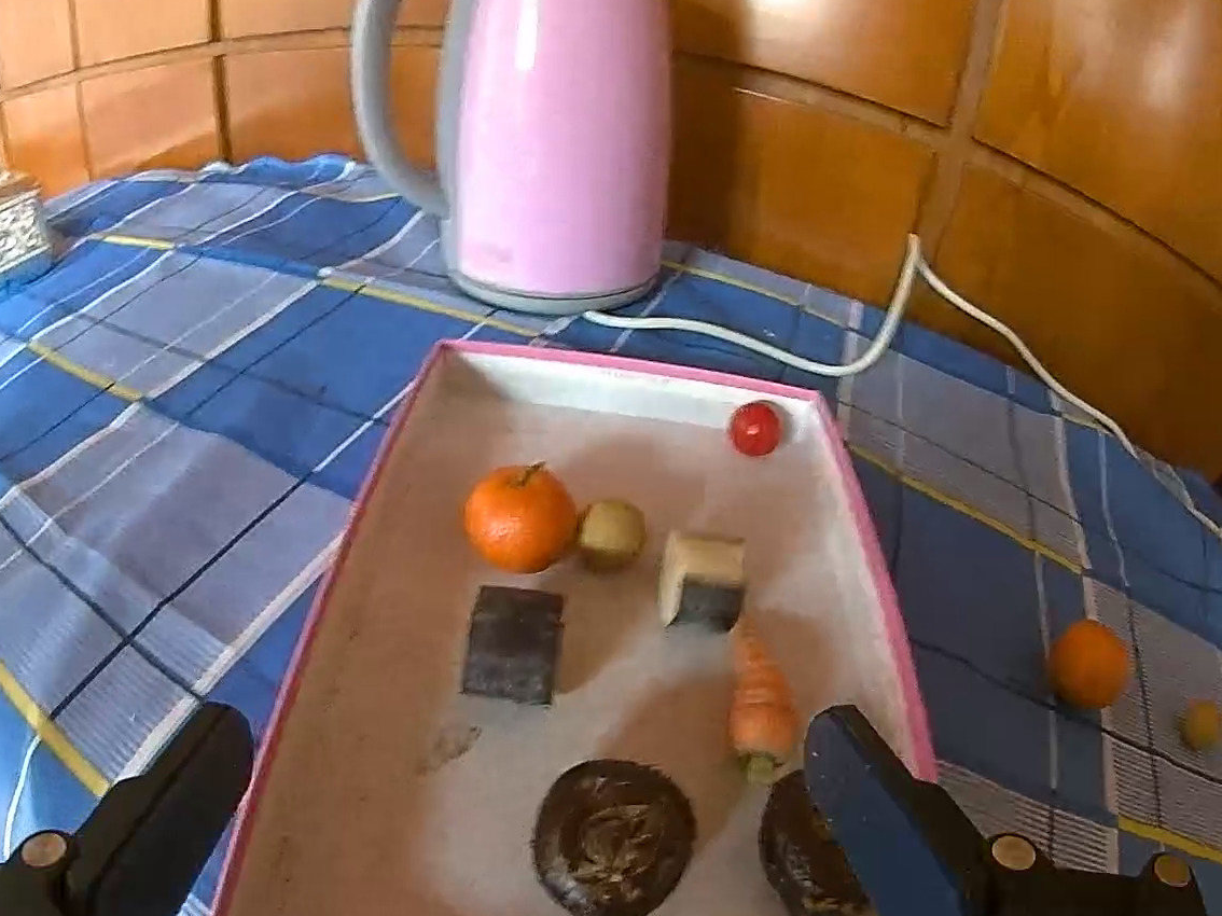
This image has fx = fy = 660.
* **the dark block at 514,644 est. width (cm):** 2.6
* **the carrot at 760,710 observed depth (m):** 0.185
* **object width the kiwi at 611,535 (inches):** 1.0
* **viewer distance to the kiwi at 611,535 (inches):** 9.2
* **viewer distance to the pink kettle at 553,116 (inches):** 12.3
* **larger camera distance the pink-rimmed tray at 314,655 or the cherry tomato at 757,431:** cherry tomato
